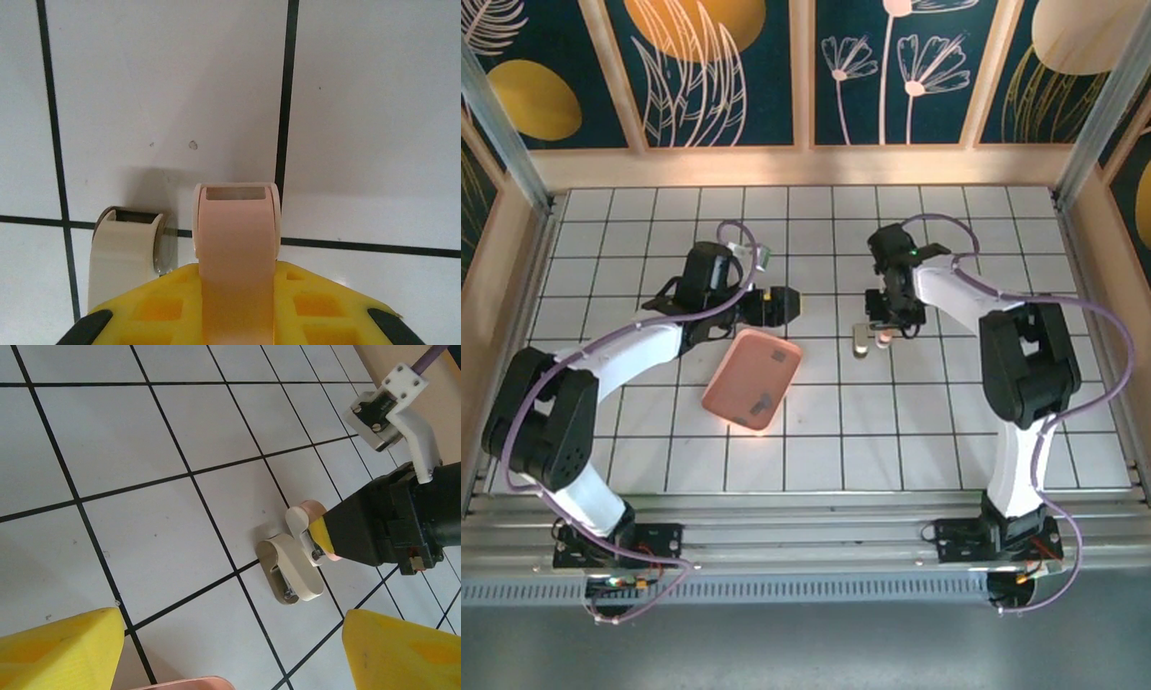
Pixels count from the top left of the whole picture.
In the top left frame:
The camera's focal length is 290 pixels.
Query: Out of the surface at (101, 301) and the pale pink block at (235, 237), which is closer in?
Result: When the surface at (101, 301) and the pale pink block at (235, 237) are compared by distance to the camera, the closer is the pale pink block at (235, 237).
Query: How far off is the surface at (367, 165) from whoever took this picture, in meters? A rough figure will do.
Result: The surface at (367, 165) sits 0.12 metres from the camera.
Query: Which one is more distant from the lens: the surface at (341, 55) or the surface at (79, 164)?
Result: From the camera's viewpoint, the farther of the surface at (341, 55) and the surface at (79, 164) is the surface at (79, 164).
